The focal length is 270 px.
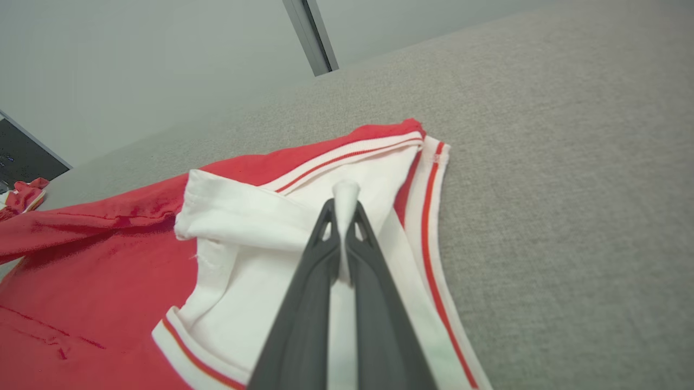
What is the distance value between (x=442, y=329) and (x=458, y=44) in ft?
0.94

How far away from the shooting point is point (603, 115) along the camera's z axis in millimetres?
151

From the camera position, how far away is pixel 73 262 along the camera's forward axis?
0.21 m

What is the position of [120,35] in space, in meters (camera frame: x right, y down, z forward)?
(-0.521, -0.361, 0.588)

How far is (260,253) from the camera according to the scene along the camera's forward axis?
0.14 meters

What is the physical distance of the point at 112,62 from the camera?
2.083ft

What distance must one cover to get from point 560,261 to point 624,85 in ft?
0.47

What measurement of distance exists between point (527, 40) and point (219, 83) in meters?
0.66

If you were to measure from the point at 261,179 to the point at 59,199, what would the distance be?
0.39 meters

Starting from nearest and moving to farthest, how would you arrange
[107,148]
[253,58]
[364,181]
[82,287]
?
1. [364,181]
2. [82,287]
3. [253,58]
4. [107,148]

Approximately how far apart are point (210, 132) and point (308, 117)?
0.14 m

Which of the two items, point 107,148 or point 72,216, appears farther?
point 107,148

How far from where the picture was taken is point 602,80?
17.2cm

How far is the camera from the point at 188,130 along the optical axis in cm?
35.8

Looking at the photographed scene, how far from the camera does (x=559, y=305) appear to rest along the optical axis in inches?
3.97

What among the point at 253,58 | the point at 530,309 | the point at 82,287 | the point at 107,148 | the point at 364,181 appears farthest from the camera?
the point at 107,148

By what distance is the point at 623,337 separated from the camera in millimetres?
88

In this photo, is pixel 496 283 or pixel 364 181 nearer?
pixel 496 283

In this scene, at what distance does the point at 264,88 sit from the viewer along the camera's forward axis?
66.6cm

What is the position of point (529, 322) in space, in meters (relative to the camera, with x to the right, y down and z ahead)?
(0.072, 0.052, 0.101)

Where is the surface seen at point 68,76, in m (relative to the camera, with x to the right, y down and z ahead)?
(-0.732, -0.304, 0.662)

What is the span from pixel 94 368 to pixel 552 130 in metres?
0.29

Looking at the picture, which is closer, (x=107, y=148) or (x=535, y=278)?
(x=535, y=278)
